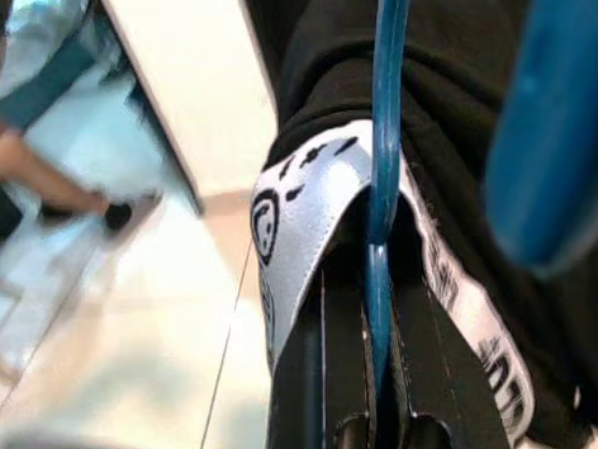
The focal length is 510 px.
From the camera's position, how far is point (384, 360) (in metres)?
0.071

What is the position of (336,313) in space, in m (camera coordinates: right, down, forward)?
(0.005, 0.013, 0.075)

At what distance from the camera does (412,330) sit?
0.073 meters

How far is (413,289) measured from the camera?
8.0 centimetres

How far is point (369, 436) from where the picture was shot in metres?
0.064

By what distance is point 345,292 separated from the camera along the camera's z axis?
0.078 metres

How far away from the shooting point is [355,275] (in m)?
0.080

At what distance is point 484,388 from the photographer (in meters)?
0.069

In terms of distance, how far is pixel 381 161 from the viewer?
0.091m

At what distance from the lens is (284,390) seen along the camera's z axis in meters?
0.070
